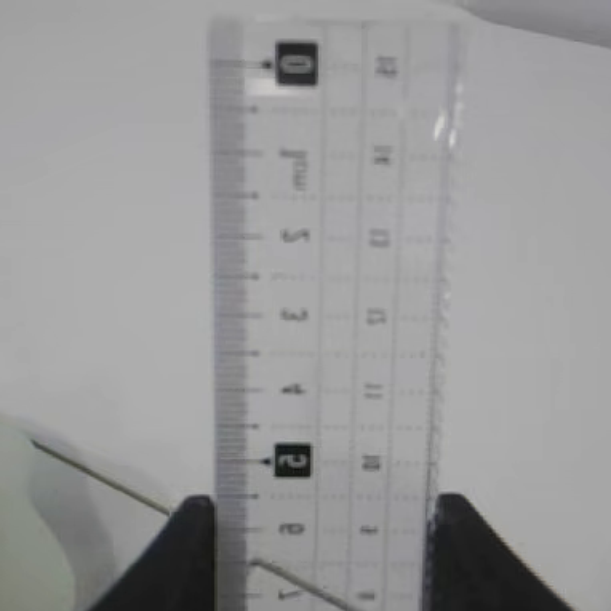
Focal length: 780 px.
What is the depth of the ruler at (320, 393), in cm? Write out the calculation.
Physical span ≈ 3.1 cm
Endpoints: (216, 393), (437, 393)
Span in the image = 437 - 216 = 221 px
Depth = focal length · physical span / span in the image = 780 · 3.1 / 221 = 10.9 cm
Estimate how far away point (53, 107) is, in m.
0.615
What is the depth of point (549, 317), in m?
0.432
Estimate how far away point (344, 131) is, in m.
0.102
